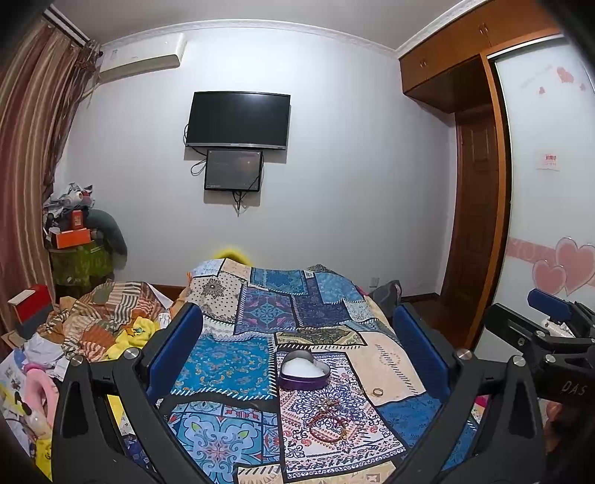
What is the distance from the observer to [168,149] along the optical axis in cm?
142.3

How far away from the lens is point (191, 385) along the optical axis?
0.334 m

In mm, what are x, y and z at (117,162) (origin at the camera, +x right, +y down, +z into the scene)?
(-1458, -618, 1337)

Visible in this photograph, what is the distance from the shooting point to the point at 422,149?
181.2 centimetres

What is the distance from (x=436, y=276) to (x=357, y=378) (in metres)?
2.190

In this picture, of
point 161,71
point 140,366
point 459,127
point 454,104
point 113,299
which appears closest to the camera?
point 140,366

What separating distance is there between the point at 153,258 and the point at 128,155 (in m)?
0.857

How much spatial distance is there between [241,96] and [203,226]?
1.000 meters

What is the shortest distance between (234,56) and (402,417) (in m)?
2.202

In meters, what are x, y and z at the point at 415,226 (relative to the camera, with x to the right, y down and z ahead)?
(1.098, -0.126, 1.935)

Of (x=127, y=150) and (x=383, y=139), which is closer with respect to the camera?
(x=127, y=150)

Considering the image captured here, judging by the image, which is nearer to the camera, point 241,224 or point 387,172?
point 241,224

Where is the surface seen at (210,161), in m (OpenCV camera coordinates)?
(-0.608, -0.544, 1.437)

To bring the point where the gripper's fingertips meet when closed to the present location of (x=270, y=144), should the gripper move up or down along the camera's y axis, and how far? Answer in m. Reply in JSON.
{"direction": "up", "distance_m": 0.700}

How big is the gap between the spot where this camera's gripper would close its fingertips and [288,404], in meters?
0.332

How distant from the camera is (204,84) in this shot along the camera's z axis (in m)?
1.373

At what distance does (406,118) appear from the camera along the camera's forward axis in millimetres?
1730

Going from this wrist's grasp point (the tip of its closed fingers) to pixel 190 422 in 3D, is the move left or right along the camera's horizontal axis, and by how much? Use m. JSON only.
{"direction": "left", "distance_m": 0.166}

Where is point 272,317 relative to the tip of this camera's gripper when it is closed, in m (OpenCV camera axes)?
(-0.087, 0.229, 0.619)

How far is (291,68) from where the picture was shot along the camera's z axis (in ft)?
4.836

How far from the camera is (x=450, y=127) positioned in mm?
1833

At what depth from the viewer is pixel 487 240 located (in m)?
1.479

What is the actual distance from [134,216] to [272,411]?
174.5cm

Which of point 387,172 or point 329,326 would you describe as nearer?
point 329,326

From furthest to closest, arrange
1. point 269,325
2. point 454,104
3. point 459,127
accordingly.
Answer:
point 459,127 → point 454,104 → point 269,325

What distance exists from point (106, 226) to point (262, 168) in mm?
1258

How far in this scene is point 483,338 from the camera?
0.930m
